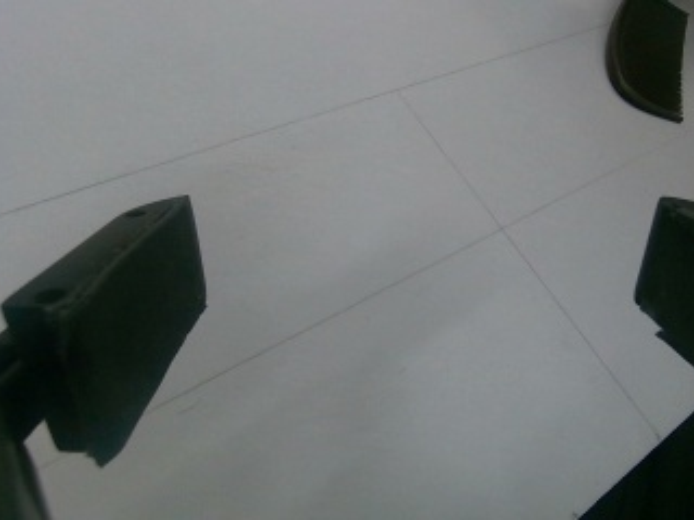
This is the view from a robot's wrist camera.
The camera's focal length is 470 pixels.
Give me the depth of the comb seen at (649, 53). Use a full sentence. The estimated depth of the comb seen at (649, 53) from the camera is 27.8 cm.
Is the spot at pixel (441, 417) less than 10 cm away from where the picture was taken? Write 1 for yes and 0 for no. 0
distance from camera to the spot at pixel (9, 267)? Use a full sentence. Measured from the camera, the spot at pixel (9, 267) is 17.5 cm away.
